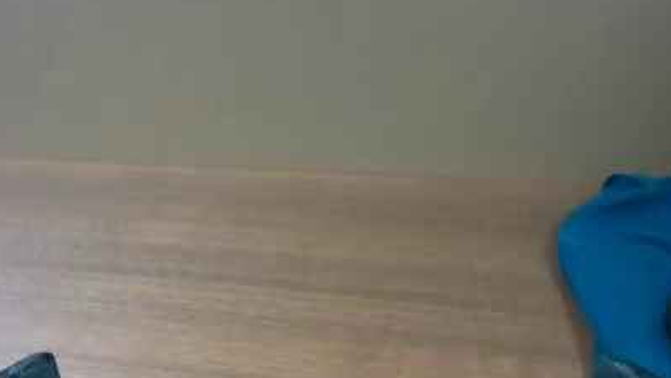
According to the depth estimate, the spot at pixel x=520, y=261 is 18.3 inches from the camera.
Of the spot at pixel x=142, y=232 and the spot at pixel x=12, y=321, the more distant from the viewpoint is the spot at pixel x=142, y=232.
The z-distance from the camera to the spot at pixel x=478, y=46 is 21.7 inches.
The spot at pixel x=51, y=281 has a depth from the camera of 18.0 inches.
